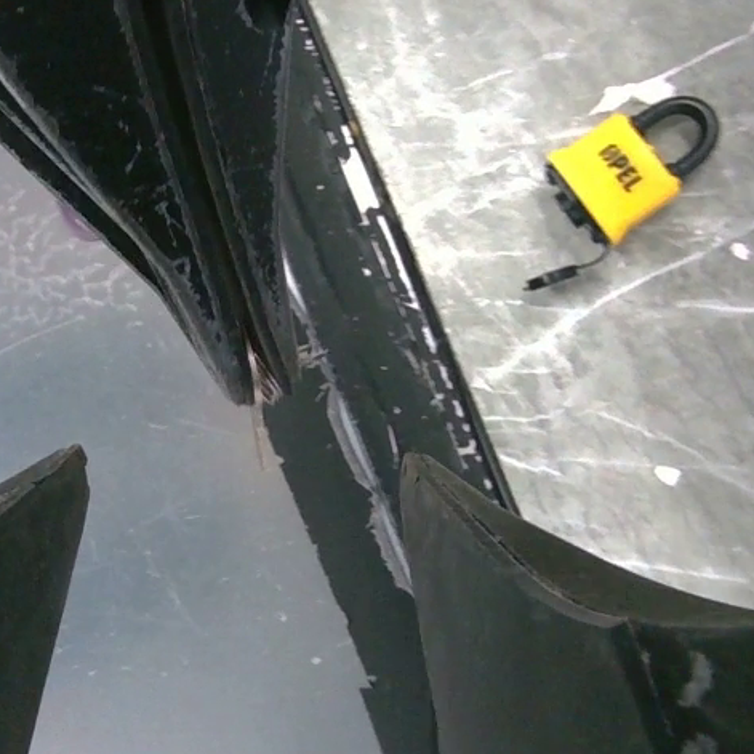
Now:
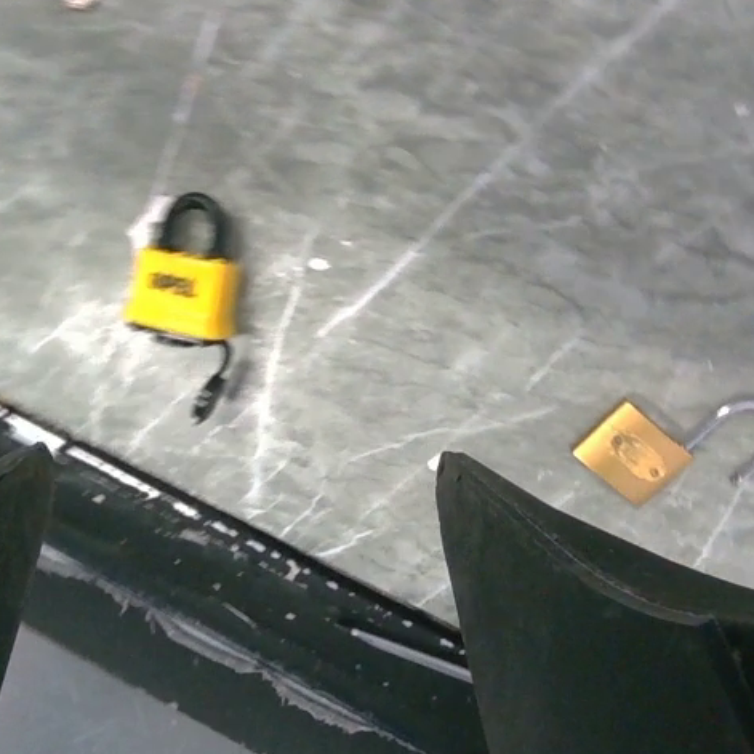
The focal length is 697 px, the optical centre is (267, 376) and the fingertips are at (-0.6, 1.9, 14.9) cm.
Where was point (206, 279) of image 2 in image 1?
[652, 187]
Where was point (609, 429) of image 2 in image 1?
out of view
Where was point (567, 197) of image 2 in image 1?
out of view
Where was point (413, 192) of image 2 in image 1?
out of view
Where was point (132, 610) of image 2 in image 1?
[315, 371]
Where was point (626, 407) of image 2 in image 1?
out of view
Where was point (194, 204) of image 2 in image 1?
[698, 115]
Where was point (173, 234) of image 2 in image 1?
[655, 125]
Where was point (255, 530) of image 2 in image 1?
[468, 397]
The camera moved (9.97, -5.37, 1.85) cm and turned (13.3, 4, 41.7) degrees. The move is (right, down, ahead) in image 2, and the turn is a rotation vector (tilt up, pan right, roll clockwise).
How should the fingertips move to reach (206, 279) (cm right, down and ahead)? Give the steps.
Same point in image 1: (652, 187)
Lens distortion: small
Corrected for the turn = (652, 187) rotated by (-13.3, -4, -41.7) degrees = (424, 173)
Disparity in x = 424 - 206 = 218 px
Pixels from centre = 424 - 267 = 157 px
Depth = (focal length * move right - pixels from centre * move ahead) / disparity = (697 * 9.97 - 157 * 1.85) / 218 = (6949.09 - 290.45) / 218 = 6658.64 / 218 = 30.5 cm
Right of the camera = (x - centre x) * depth / focal length = (206 - 267) * 30.5 / 697 = -2.7 cm
Down from the camera = (y - centre y) * depth / focal length = (279 - 376) * 30.5 / 697 = -4.2 cm
Offset = (right, down, depth) - fingertips = (-2.7, -4.2, 30.5) - (-0.6, 1.9, 14.9) = (-2.1, -6.1, 15.6) cm
Between the fingers? no
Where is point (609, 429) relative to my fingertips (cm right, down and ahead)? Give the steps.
Same point in image 1: out of view, so can't triangulate
Depth: about 28.8 cm
Right of the camera = (x - centre x) * depth / focal length = (609 - 267) * 28.8 / 697 = 14.1 cm
Down from the camera = (y - centre y) * depth / focal length = (429 - 376) * 28.8 / 697 = 2.2 cm
Offset = (right, down, depth) - fingertips = (14.1, 2.2, 28.8) - (-0.6, 1.9, 14.9) = (14.7, 0.3, 13.9) cm
Between the fingers? no
